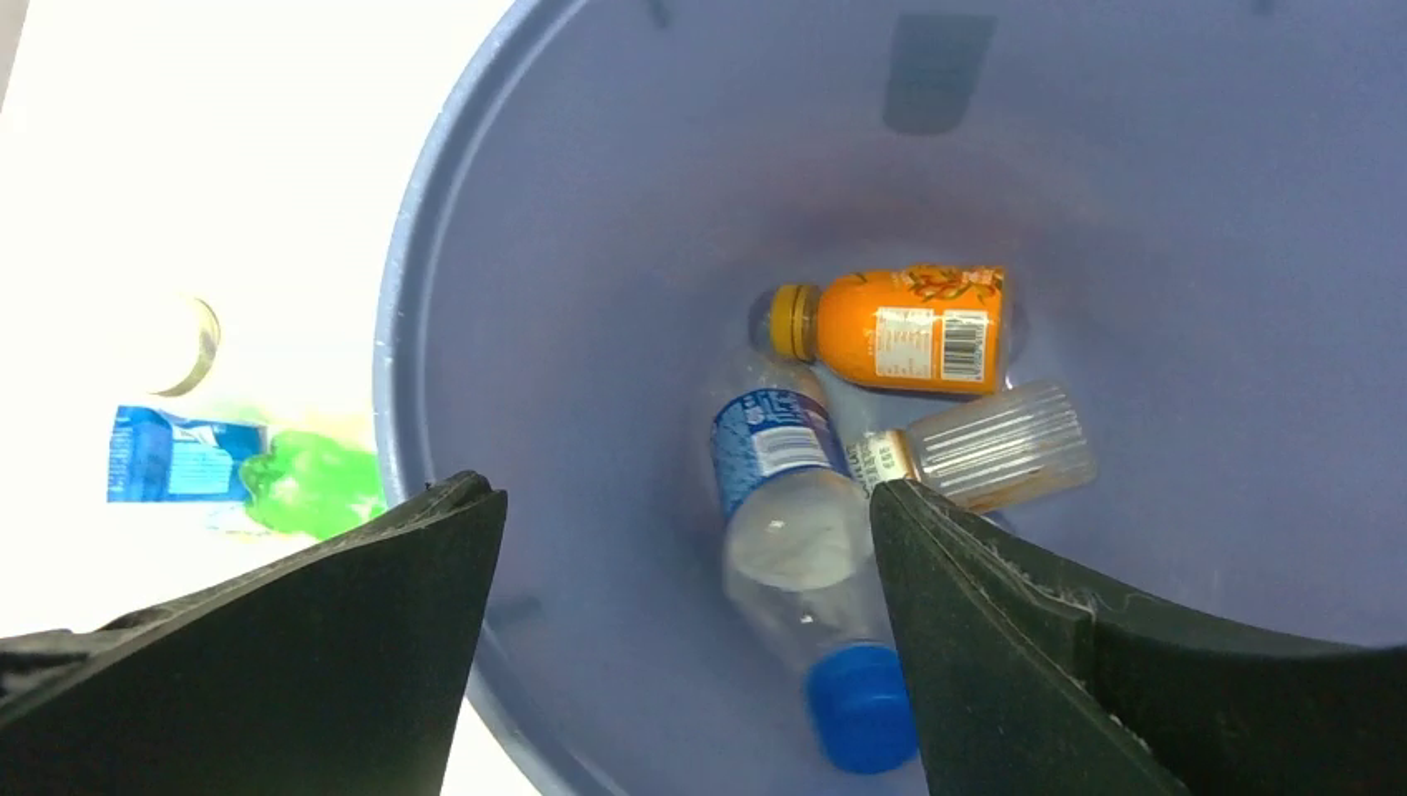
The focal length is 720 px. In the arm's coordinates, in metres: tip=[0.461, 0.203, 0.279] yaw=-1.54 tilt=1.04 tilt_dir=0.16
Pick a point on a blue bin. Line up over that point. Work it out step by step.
Blue bin: at (696, 150)
Going straight down, the gripper lands at: (788, 498)
Gap right in the picture: about -0.013 m
Gap up in the picture: about 0.111 m
Picture right, in the arm's axes = (cos(yaw), sin(yaw)) = (cos(-1.54), sin(-1.54)) = (0.031, -1.000)
Picture up, in the arm's axes = (-sin(yaw), cos(yaw)) = (1.000, 0.031)
Move = gap right * picture right + gap up * picture up = -0.013 * (0.031, -1.000) + 0.111 * (1.000, 0.031) = (0.111, 0.016) m
Target = tip + move = (0.461, 0.203) + (0.111, 0.016) = (0.572, 0.219) m
Length of the move = sqrt(0.111^2 + 0.016^2) = 0.112 m
Lined up before the move (within 0.02 m)? 0.112 >= 0.02, so no
